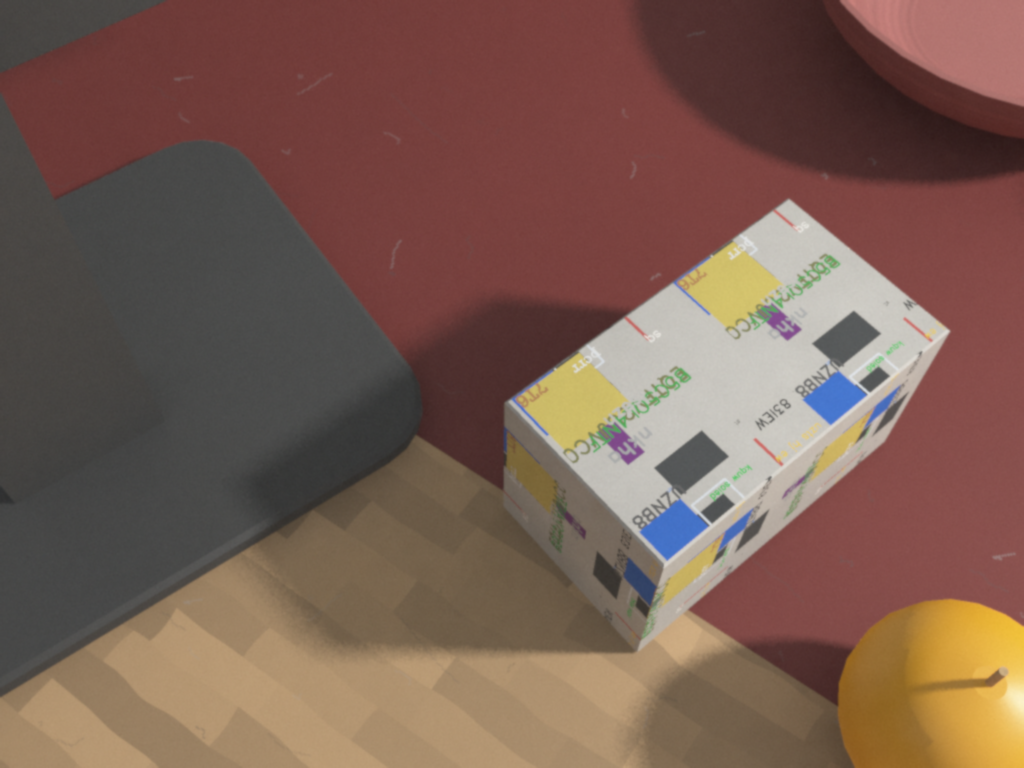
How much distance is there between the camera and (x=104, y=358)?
367 millimetres

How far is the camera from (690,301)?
363 mm

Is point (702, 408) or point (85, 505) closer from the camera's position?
point (702, 408)

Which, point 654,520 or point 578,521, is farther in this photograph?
point 578,521

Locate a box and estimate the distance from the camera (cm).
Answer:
[711, 417], 34.2 cm

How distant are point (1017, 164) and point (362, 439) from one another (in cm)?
29.4

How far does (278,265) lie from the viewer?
0.446m

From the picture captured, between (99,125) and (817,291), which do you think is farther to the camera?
(99,125)

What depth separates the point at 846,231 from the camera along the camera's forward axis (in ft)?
1.543

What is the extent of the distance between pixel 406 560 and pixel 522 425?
0.264 feet

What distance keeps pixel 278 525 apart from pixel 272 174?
6.28 inches

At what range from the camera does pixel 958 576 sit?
396 millimetres

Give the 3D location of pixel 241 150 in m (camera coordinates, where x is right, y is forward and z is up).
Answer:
(-0.112, 0.489, 0.097)

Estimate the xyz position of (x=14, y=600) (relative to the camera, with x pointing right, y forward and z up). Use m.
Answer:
(-0.159, 0.377, -0.069)

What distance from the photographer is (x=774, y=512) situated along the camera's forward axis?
14.64 inches

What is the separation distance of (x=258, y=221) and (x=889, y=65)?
0.252 metres

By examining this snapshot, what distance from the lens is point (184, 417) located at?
16.22 inches

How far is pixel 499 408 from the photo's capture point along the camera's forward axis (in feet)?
1.402
